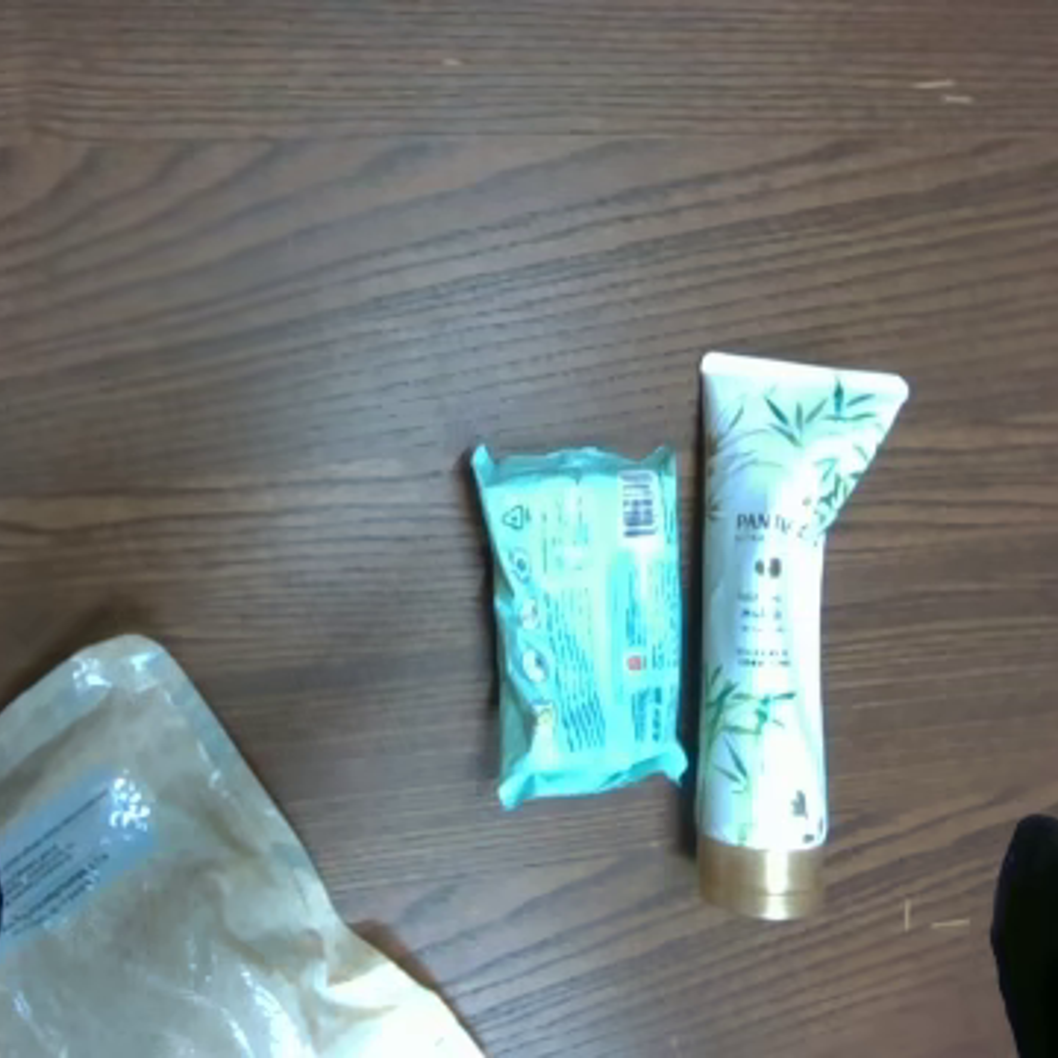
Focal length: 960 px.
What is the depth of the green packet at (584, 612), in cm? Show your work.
Physical size ≈ 12.5 cm
Edges: (572, 452), (599, 789)
Apparent size = √((599 − 572)² + (789 − 452)²) = 338 px
Distance = focal length × physical size / apparent size = 960 × 12.5 / 338 = 35.5 cm
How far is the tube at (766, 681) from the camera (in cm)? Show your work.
Physical size ≈ 20.8 cm
Edges: (738, 912), (805, 366)
Apparent size = √((805 − 738)² + (912 − 366)²) = 550 px
Distance = focal length × physical size / apparent size = 960 × 20.8 / 550 = 36.3 cm
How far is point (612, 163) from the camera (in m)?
0.37
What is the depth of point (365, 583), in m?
0.36
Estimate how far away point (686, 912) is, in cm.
38.8
